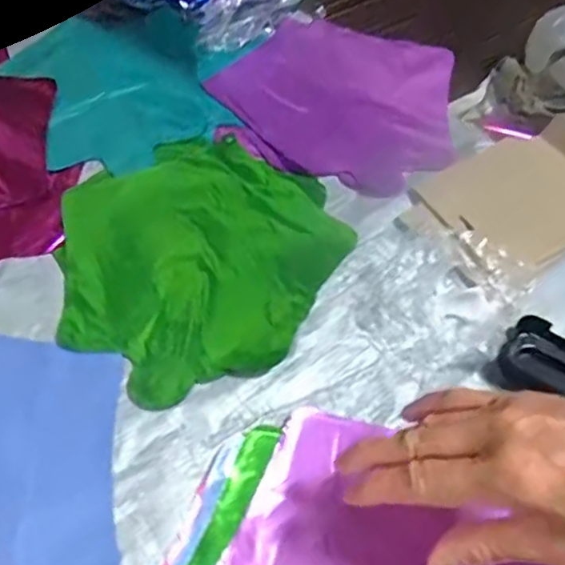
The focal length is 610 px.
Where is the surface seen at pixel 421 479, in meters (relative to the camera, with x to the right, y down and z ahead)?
(0.067, 0.094, 0.291)

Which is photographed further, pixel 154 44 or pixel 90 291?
pixel 154 44

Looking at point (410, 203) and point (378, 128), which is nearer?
point (410, 203)

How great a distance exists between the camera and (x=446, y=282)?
1.604 ft

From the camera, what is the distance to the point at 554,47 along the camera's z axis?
5.585ft

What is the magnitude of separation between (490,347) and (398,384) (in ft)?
0.236

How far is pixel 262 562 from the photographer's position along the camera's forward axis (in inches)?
13.95

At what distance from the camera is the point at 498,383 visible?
441mm

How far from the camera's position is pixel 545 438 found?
275mm

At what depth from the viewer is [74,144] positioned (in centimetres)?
56.5

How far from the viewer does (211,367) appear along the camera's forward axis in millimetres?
427

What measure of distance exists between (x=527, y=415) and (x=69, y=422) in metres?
0.283

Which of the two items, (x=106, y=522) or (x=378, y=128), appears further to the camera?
(x=378, y=128)

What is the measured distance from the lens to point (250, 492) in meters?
0.375

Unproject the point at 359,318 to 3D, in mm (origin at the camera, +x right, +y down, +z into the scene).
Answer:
(59, 27, 463)

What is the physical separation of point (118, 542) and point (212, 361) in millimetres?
131

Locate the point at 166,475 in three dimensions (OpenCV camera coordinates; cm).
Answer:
(-7.3, 12.2, 38.2)

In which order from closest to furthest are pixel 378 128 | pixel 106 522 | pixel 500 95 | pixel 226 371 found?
pixel 106 522
pixel 226 371
pixel 378 128
pixel 500 95

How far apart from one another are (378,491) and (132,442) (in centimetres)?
16.8

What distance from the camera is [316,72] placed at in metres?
0.641

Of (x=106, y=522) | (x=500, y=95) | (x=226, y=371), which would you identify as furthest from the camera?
(x=500, y=95)

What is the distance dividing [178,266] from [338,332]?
13.9 cm

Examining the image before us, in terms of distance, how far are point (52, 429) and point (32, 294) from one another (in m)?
0.114
